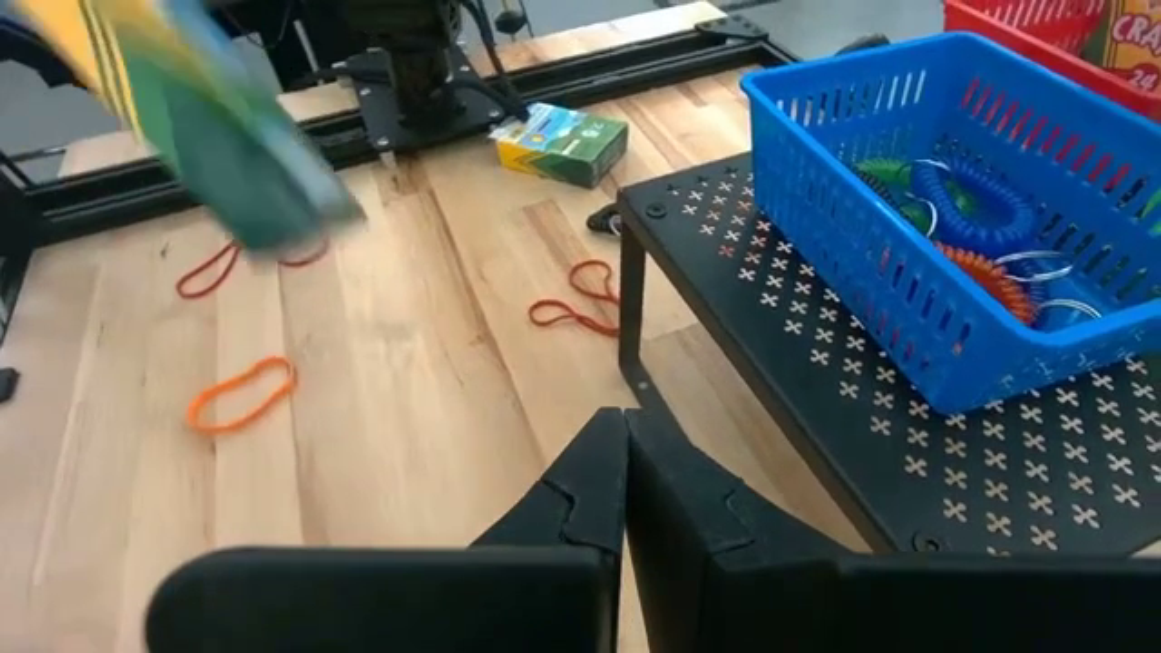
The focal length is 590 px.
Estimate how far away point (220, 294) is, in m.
0.449
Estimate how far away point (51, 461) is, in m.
0.358
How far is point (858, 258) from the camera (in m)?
0.198
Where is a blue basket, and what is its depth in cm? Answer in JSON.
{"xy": [940, 98], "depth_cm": 26.1}
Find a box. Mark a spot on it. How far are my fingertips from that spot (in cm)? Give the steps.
Where the fingertips would meet: at (632, 430), depth ≈ 10.9 cm
Box: at (566, 146), depth ≈ 51.1 cm
Forward = object depth − fingertip depth = 51.1 − 10.9 = 40.2 cm
Right of the fingertips ≈ -1.8 cm
Down from the fingertips ≈ -17.9 cm
Total distance = √(forward² + right² + down²) = √(40.2² + (-1.8)² + (-17.9)²) = 44.0 cm
